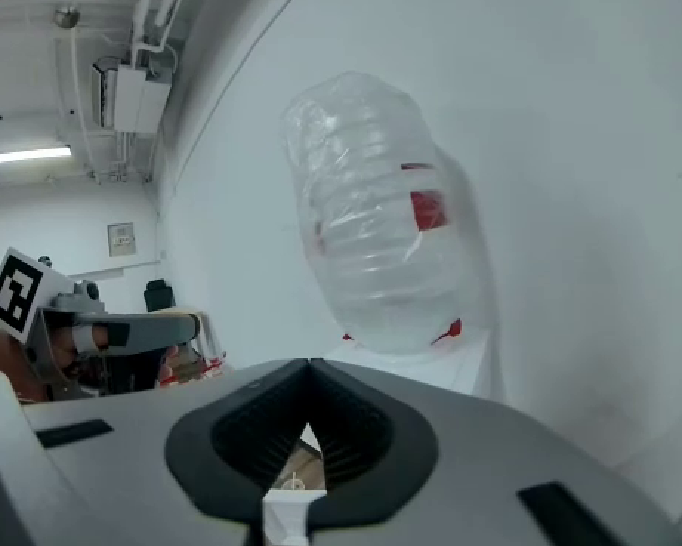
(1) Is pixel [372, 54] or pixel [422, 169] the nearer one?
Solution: Pixel [422, 169]
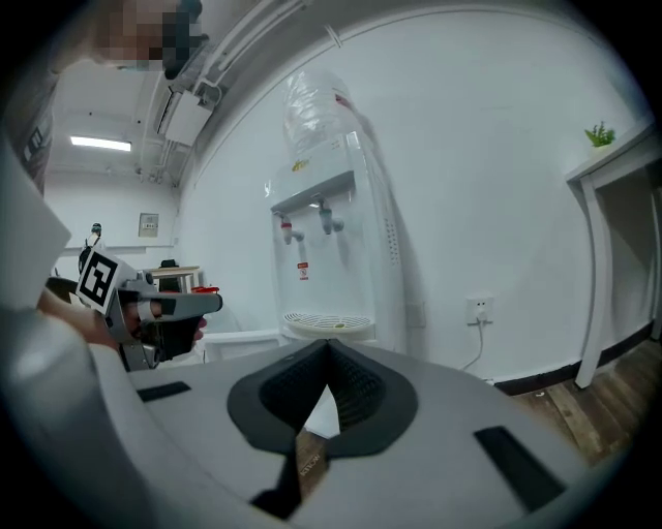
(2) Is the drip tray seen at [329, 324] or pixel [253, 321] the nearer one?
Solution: The drip tray seen at [329, 324]
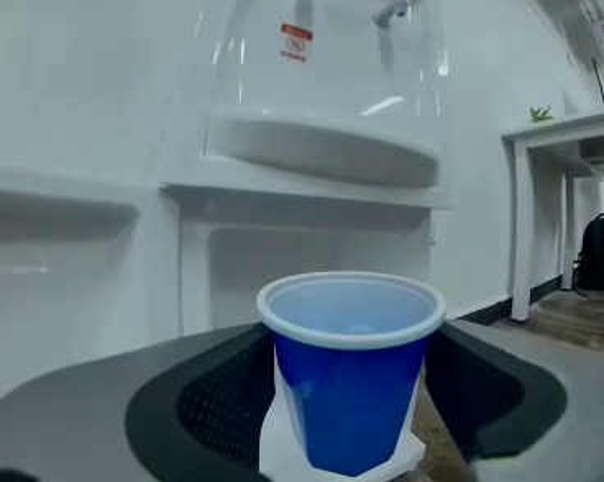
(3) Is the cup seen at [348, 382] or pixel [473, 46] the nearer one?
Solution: The cup seen at [348, 382]
